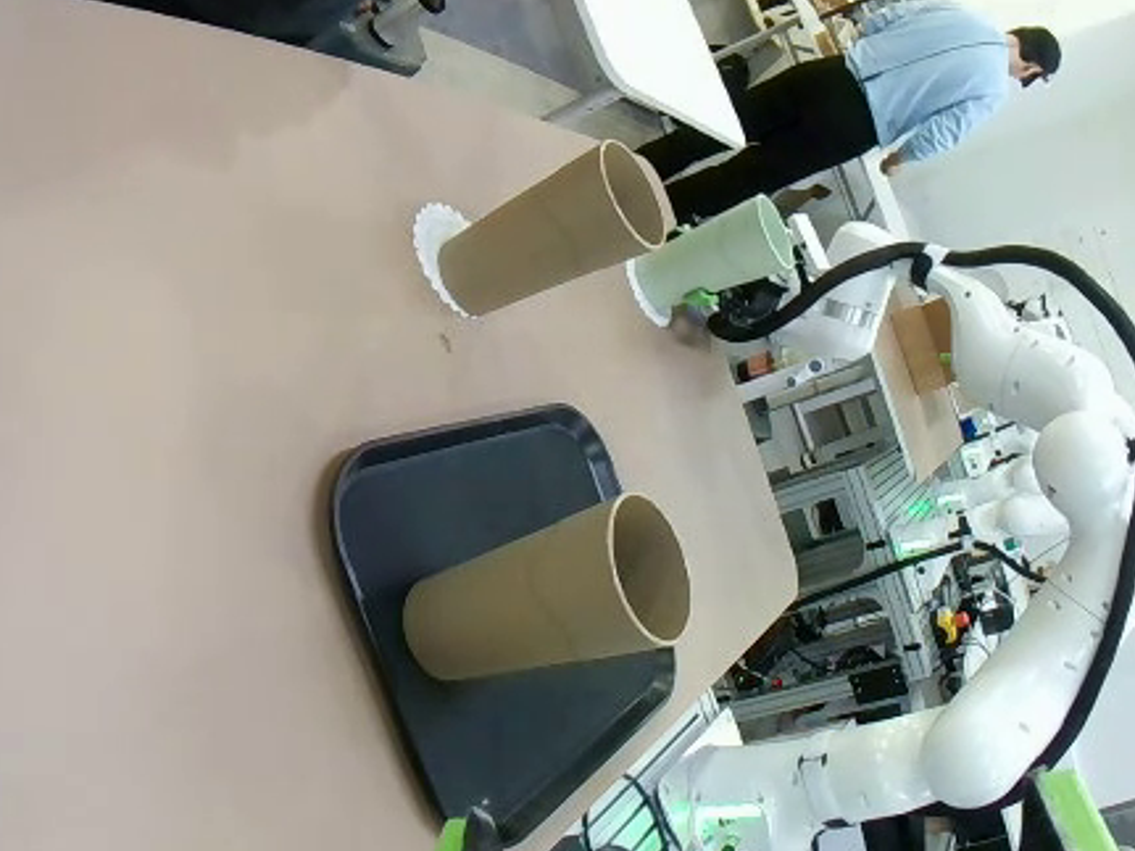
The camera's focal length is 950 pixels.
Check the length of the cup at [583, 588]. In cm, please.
17.4 cm
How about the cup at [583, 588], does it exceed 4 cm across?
yes
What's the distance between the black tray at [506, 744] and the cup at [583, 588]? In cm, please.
18.0 cm
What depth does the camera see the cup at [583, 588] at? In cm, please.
48.9 cm
